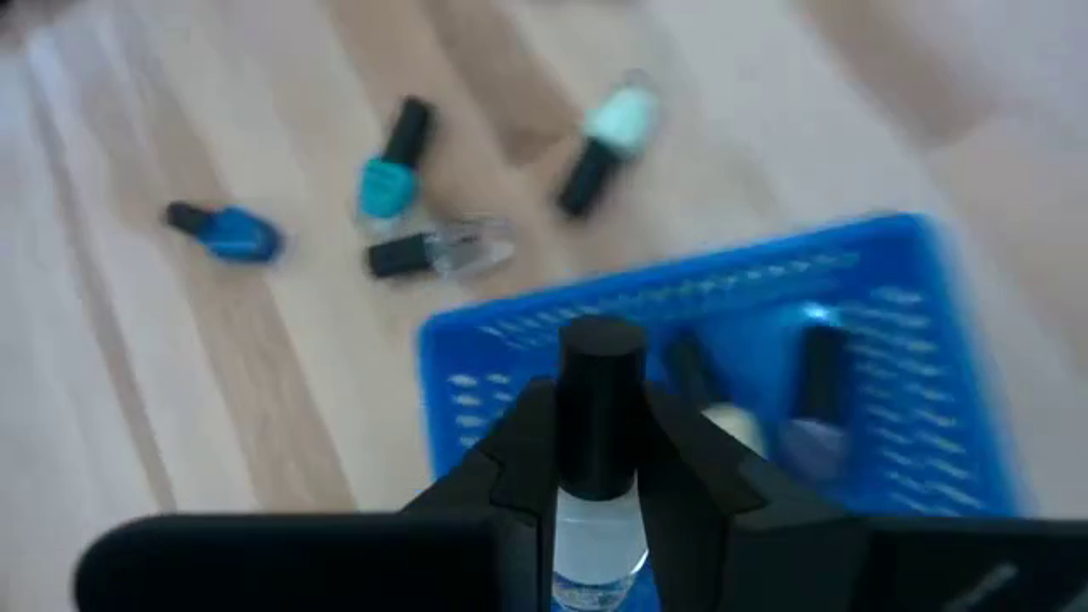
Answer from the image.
| grip width for the nail polish bottle at <235, 235> | 25 millimeters |
| true width of the black cap at <599, 388> | 13 millimeters |
| the black cap at <599, 388> measured length | 30 millimeters |
| estimated 3D distance, the dark cap at <398, 257> to the black cap at <599, 388> | 164 millimeters |
| the black cap at <599, 388> distance to camera | 84 millimeters |
